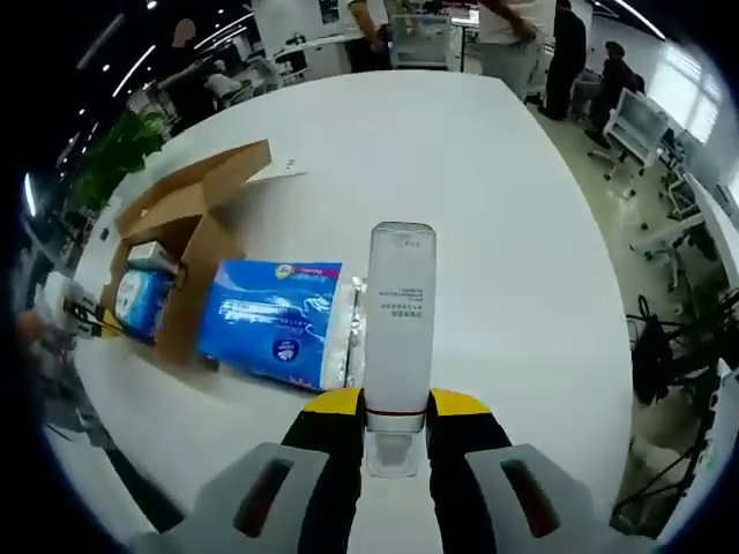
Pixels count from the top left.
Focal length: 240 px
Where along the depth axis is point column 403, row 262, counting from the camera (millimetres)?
roughly 99 millimetres
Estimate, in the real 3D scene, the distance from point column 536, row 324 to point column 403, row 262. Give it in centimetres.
roughly 18.5 centimetres
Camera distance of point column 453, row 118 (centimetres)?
roughly 39.0 centimetres
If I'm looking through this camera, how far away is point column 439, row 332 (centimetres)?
roughly 21.5 centimetres
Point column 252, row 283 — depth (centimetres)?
roughly 17.7 centimetres
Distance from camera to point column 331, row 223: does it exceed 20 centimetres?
yes
